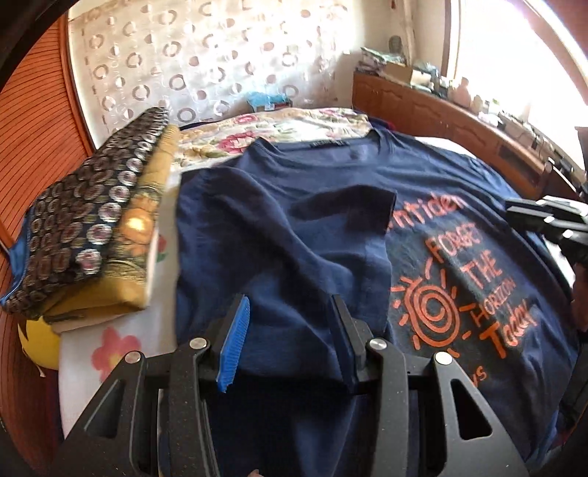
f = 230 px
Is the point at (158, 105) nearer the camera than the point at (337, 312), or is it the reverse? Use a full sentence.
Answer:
Between the point at (158, 105) and the point at (337, 312), the one that comes first in depth is the point at (337, 312).
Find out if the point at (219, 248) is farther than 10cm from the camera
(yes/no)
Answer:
yes
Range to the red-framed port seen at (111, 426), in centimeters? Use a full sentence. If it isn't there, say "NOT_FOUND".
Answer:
NOT_FOUND
